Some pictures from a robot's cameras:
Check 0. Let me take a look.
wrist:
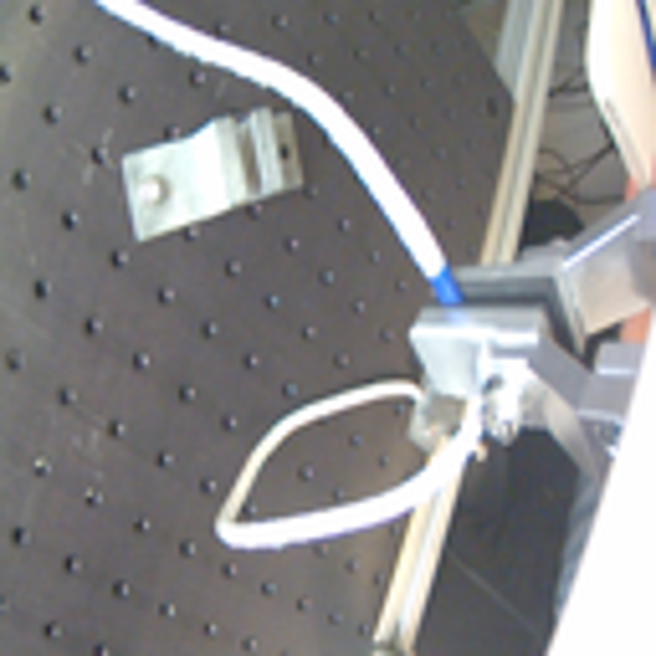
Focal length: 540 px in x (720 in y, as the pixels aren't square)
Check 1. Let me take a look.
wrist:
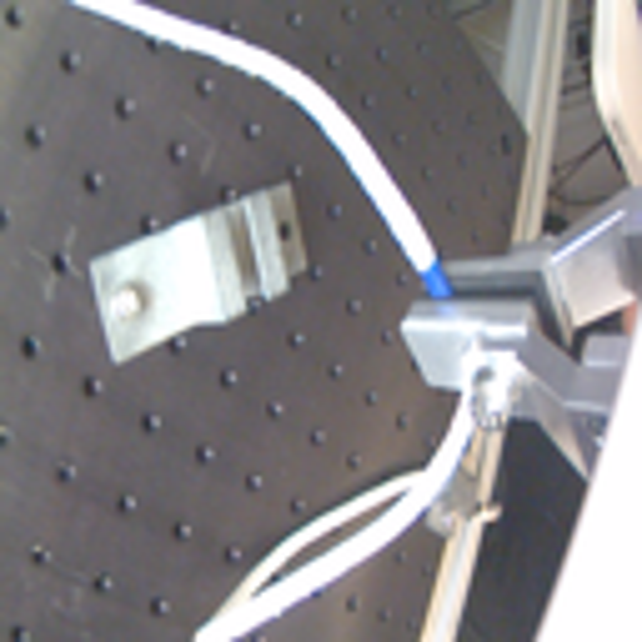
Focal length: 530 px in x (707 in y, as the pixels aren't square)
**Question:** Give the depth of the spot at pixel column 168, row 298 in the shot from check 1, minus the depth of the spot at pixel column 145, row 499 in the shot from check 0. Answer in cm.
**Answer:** -5

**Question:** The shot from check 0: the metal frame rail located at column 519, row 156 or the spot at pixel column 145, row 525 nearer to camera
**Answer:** spot at pixel column 145, row 525

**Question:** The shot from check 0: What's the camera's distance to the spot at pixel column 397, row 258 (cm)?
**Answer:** 31

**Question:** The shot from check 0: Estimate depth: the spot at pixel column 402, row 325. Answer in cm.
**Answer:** 31

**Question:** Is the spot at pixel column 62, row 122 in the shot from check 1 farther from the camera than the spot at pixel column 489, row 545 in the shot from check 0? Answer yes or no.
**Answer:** no

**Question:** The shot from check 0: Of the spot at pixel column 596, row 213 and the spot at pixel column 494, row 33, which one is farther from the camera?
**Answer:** spot at pixel column 596, row 213

